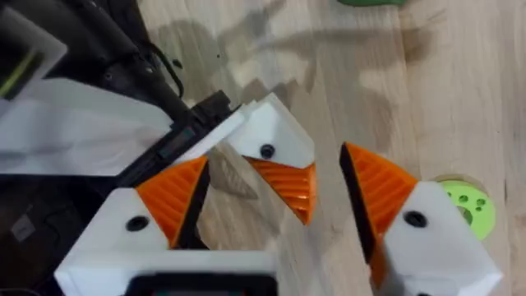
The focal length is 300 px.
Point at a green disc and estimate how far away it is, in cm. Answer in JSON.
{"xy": [468, 206], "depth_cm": 35.2}
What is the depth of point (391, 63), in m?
0.339
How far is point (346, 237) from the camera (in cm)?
41.3
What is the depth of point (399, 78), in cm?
34.2
